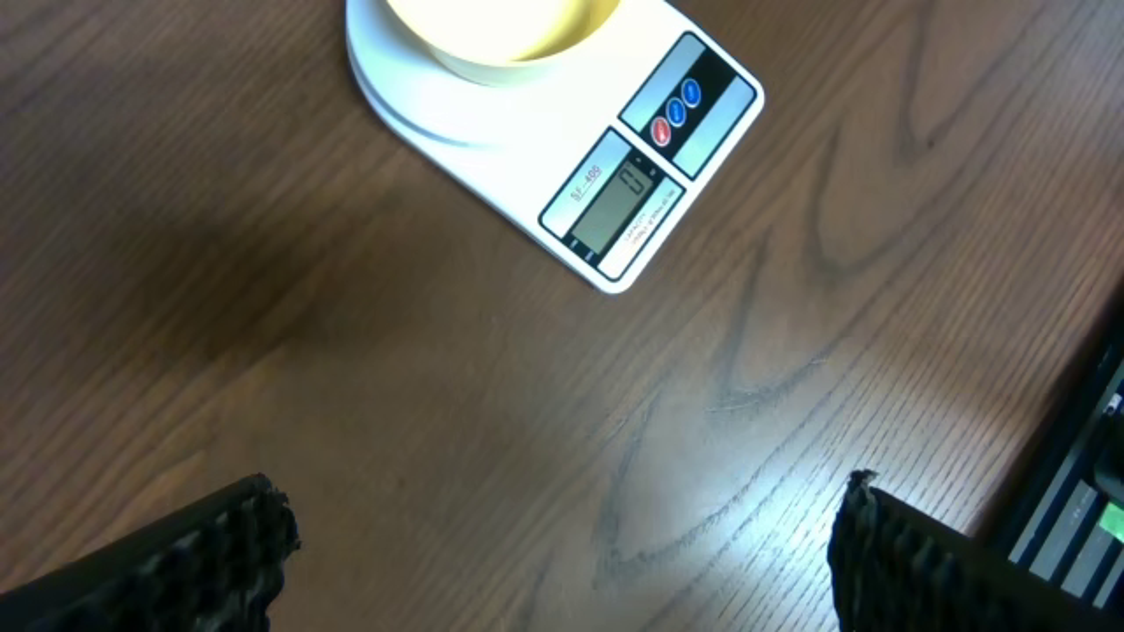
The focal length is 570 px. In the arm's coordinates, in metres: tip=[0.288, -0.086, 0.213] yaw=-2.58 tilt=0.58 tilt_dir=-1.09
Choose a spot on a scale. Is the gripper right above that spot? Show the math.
Scale: at (587, 148)
Spot straight below the gripper: (542, 427)
Offset right in the picture ≈ 0.020 m
Offset up in the picture ≈ 0.149 m
Picture right, in the arm's axes = (cos(yaw), sin(yaw)) = (cos(-2.58), sin(-2.58)) = (-0.846, -0.533)
Picture up, in the arm's axes = (-sin(yaw), cos(yaw)) = (0.533, -0.846)
Move = offset right × picture right + offset up × picture up = 0.020 × (-0.846, -0.533) + 0.149 × (0.533, -0.846) = (0.062, -0.137) m
Goal = tip + move = (0.288, -0.086) + (0.062, -0.137) = (0.350, -0.223) m
Length of the move = √(0.062² + (-0.137)²) = 0.150 m
Lined up (within 0.02 m)? 0.150 ≥ 0.02, so no
